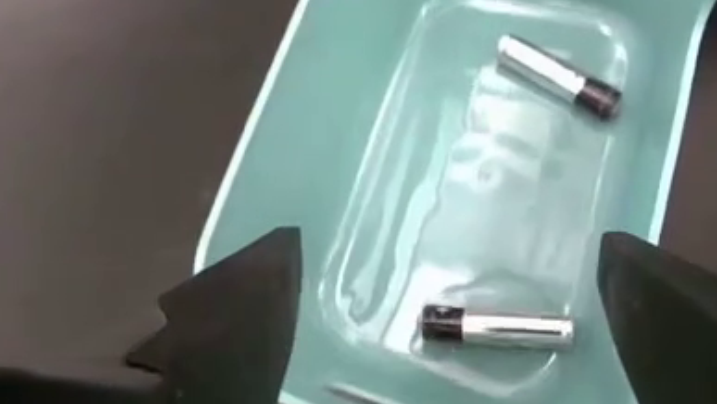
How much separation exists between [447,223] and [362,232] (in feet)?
0.088

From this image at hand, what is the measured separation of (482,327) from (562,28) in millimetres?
100

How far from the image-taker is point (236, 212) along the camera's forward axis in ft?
0.499

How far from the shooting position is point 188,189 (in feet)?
0.722

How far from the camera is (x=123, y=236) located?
22.1 centimetres

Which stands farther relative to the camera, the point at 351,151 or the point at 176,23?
the point at 176,23

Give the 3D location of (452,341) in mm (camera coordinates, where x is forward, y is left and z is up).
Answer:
(178, -28, -41)

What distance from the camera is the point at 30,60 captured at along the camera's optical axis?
25.5 centimetres

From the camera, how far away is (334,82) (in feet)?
0.591

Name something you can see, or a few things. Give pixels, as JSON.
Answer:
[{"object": "teal tray", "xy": [280, 219]}]

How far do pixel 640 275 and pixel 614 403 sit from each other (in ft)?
0.183

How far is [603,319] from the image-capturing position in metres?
0.161

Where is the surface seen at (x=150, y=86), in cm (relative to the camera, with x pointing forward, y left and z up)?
(23.7, 8.1, 4.5)

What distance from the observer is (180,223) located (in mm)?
217

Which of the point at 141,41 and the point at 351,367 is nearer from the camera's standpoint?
the point at 351,367

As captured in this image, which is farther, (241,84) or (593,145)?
(241,84)

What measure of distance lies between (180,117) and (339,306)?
9.8cm

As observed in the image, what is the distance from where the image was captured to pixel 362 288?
0.616 feet
